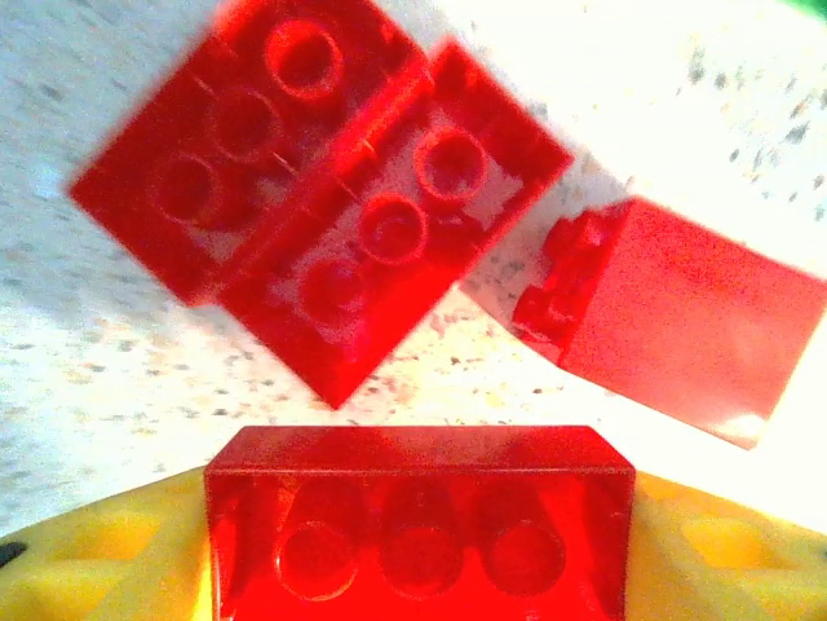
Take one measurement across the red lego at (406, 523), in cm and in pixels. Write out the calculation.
Physical size ≈ 5.7 cm
Edge pixels: (209, 523), (628, 523)
Apparent size = 628 − 209 = 419 px
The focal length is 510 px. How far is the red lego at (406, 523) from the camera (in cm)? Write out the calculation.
Distance = focal length × physical size ÷ apparent size = 510 × 5.7 ÷ 419 = 6.9 cm
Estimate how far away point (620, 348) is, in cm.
8.4
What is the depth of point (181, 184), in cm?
9.4
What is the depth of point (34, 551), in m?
0.062
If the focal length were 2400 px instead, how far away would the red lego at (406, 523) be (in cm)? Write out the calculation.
Distance = focal length × physical size ÷ apparent size = 2400 × 5.7 ÷ 419 = 32.6 cm
